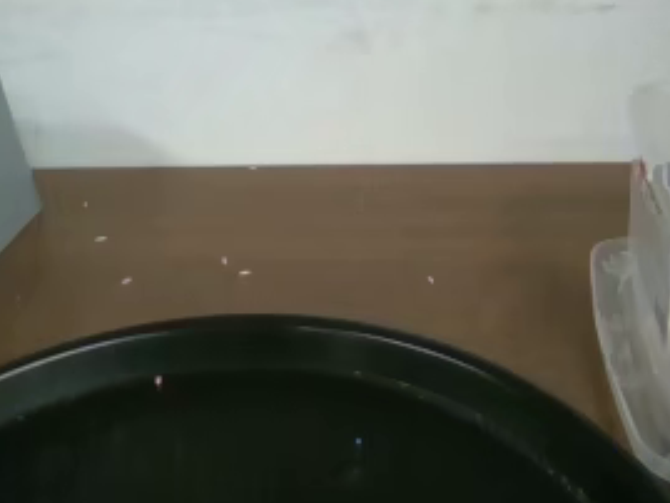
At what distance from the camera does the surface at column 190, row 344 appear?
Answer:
About 41.0 centimeters.
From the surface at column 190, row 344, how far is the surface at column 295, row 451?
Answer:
About 9.2 centimeters.
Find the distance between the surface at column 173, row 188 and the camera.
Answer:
About 61.2 centimeters.
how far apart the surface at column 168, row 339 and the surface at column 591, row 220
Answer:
About 28.5 centimeters.
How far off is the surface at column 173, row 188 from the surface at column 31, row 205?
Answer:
About 10.4 centimeters.
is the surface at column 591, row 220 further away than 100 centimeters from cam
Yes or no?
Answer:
No.
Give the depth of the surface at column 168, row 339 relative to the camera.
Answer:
About 41.0 centimeters.
